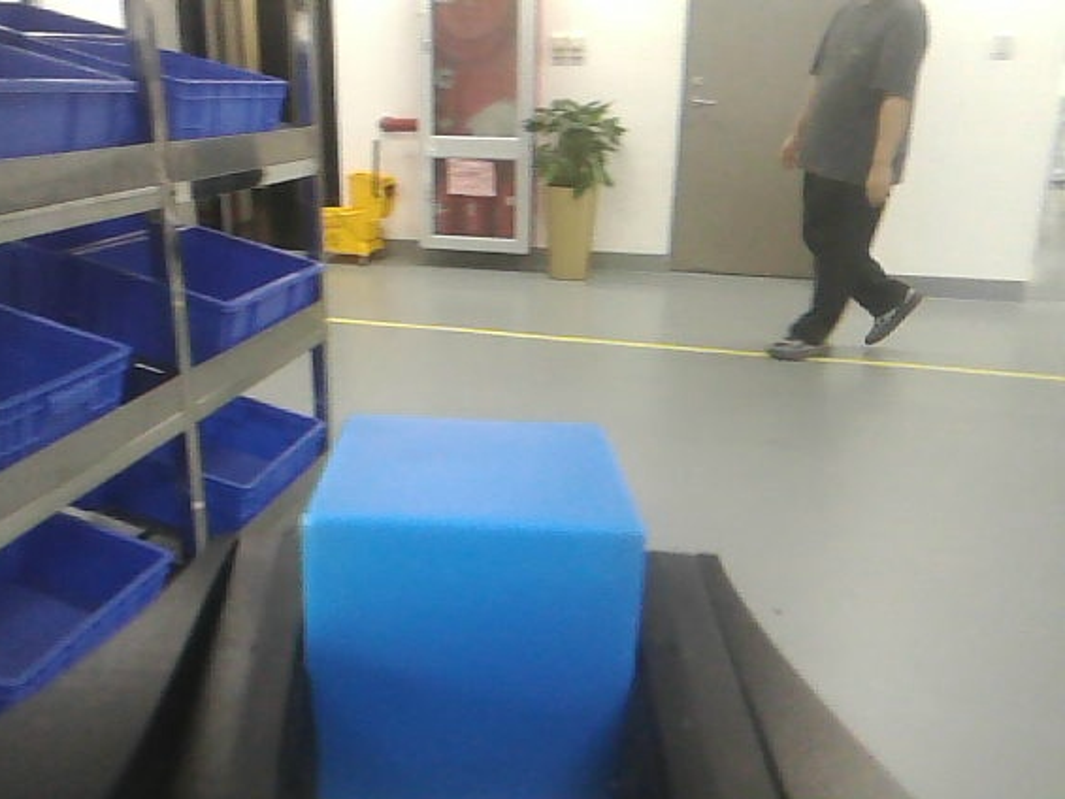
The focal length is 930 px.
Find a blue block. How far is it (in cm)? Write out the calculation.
Pixel: (475, 547)
Opposite edges: (308, 608), (638, 620)
Span in pixels = sqrt((638 - 308)^2 + (620 - 608)^2) = 330 px
Real span ≈ 3.4 cm
Depth = focal length * real span / span in pixels = 930 * 3.4 / 330 = 9.6 cm
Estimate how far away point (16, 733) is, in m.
0.075
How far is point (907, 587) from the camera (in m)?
2.056
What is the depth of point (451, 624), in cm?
9.5
